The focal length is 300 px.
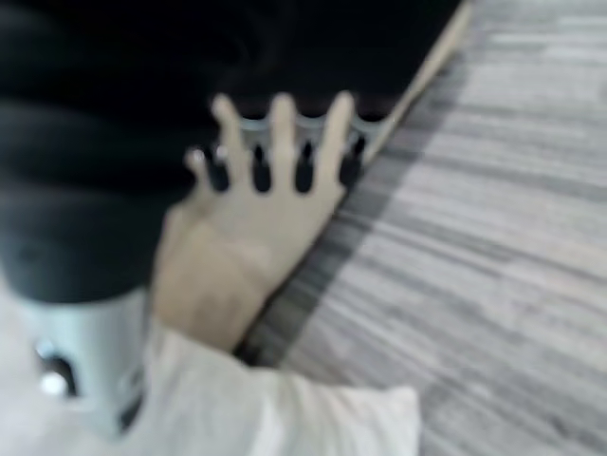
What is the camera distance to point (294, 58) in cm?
6.5

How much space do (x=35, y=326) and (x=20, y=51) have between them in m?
0.052

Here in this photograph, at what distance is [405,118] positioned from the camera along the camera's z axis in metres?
0.646

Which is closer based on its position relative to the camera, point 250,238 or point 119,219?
point 119,219

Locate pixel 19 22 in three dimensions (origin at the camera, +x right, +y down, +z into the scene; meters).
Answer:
(-0.036, -0.029, 0.039)

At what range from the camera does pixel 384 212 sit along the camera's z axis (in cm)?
54.0

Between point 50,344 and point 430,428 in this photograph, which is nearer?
point 50,344

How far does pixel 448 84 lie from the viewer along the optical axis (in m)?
0.642

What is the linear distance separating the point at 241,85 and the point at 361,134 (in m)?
0.056

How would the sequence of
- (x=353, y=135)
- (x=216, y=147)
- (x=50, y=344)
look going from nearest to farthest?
(x=50, y=344)
(x=353, y=135)
(x=216, y=147)

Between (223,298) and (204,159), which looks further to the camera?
(223,298)

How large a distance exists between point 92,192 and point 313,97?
0.183 ft

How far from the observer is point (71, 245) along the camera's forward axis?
5.5cm

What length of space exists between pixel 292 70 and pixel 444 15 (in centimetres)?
3.4

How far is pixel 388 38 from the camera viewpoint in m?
0.064

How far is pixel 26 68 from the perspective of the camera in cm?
4.1

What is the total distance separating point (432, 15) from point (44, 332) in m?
0.105

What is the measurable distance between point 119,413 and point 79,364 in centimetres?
2.2

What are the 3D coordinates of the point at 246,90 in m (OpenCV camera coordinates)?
(-0.011, -0.039, 0.077)

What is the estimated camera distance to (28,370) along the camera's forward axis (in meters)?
0.132

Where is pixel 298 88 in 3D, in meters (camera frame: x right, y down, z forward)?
(0.002, -0.037, 0.073)

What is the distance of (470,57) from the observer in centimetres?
65.2

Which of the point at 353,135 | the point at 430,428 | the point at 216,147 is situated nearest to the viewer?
the point at 353,135
